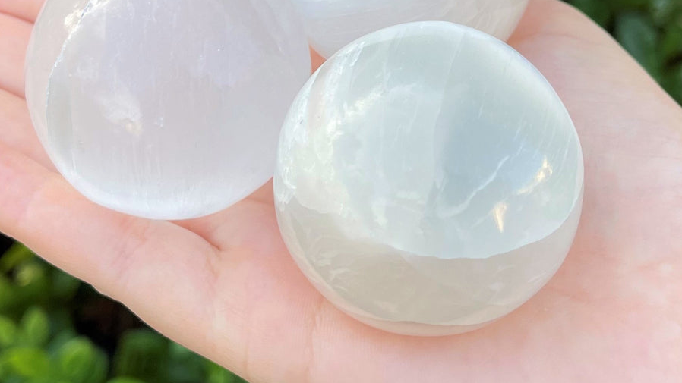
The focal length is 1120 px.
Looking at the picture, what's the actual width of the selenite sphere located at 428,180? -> 6.0 centimeters
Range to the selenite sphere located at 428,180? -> 21.3 centimeters
